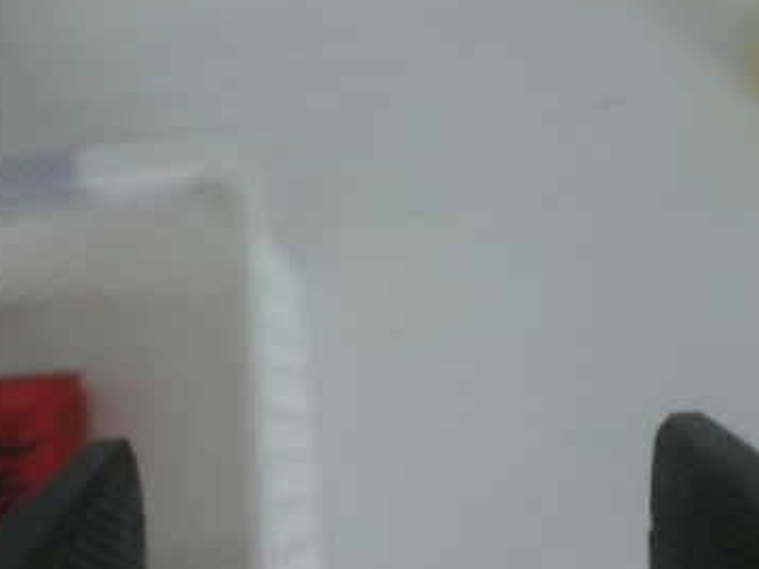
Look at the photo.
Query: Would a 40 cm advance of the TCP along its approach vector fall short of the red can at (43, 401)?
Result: No
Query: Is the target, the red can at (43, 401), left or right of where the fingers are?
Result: Left
